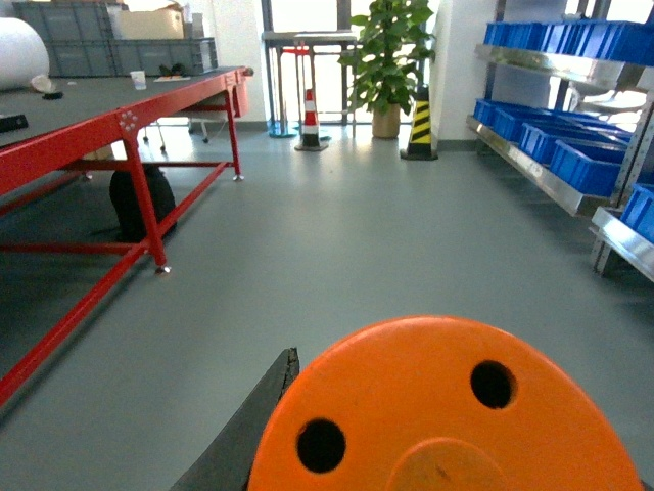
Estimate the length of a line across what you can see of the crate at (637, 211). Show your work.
Real size: about 18.6 cm
Edge pixels: (637, 184), (637, 231)
Apparent size = 231 - 184 = 47 px
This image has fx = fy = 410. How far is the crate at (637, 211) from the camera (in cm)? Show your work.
Depth = focal length * real size / apparent size = 410 * 18.6 / 47 = 162.3 cm
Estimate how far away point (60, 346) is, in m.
1.595
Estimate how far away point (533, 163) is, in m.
2.381
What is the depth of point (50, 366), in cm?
149.9
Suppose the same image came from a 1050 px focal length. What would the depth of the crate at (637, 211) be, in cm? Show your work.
Depth = focal length * real size / apparent size = 1050 * 18.6 / 47 = 415.5 cm
